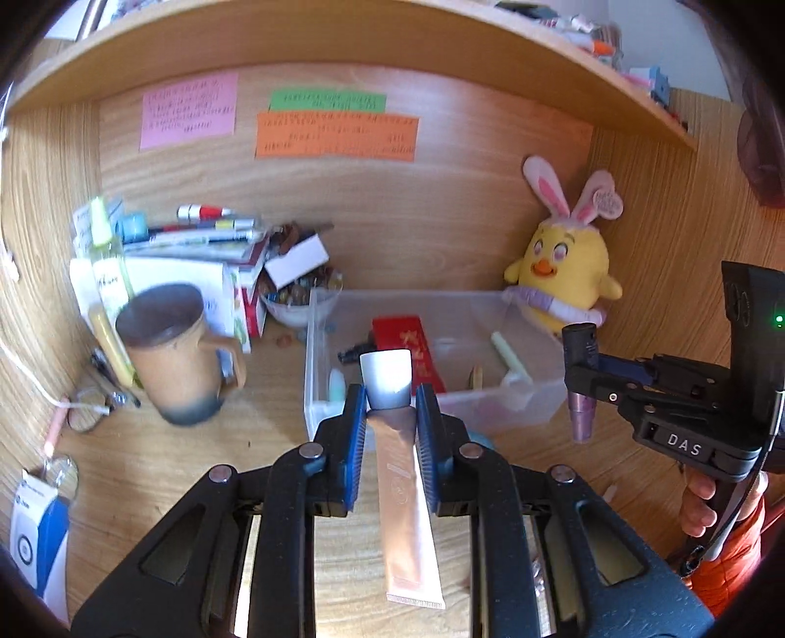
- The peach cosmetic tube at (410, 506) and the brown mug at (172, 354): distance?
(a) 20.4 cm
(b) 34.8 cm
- a
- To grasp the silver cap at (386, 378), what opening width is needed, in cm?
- 1.9 cm
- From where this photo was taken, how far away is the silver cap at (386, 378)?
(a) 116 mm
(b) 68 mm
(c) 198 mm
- a
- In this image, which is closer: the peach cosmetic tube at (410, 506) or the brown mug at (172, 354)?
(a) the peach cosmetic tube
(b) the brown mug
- a
